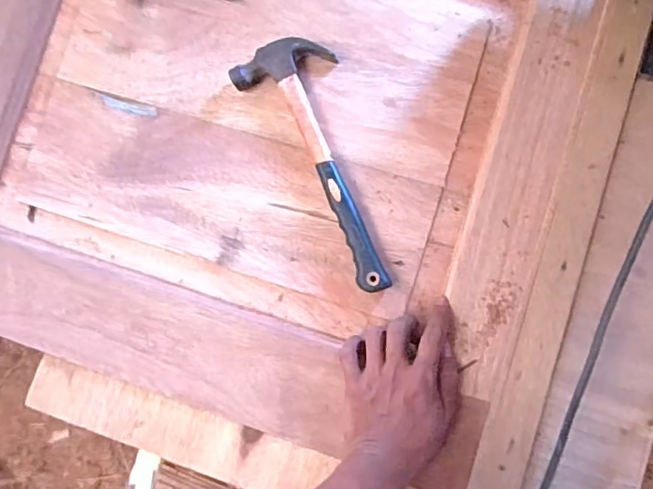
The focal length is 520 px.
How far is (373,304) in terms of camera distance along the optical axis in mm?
537

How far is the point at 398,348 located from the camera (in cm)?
48.5

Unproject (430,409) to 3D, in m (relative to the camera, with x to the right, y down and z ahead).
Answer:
(0.095, 0.148, 0.466)

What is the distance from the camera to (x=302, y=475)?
0.537m

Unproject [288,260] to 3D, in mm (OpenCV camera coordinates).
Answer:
(-38, 16, 553)

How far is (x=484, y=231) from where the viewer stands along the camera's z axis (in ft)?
1.653

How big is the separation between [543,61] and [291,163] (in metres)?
0.283

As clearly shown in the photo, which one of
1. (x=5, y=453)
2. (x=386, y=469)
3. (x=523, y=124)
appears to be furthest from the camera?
(x=5, y=453)

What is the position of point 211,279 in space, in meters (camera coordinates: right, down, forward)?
(-0.123, 0.037, 0.580)

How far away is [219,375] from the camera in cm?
55.7

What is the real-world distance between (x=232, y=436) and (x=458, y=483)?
0.756 feet

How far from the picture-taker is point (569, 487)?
46.7 cm

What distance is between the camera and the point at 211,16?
591 mm

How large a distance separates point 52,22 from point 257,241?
372 mm

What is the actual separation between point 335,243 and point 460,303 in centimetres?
14.1

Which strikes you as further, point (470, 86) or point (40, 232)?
point (40, 232)

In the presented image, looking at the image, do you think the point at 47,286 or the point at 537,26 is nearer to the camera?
the point at 537,26

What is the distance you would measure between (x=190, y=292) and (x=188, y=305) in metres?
0.014

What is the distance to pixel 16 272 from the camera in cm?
61.5

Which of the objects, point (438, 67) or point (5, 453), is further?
point (5, 453)

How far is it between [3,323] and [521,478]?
0.578 metres

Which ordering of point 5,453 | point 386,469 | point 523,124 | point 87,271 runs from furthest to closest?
1. point 5,453
2. point 87,271
3. point 523,124
4. point 386,469

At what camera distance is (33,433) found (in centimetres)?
167.4
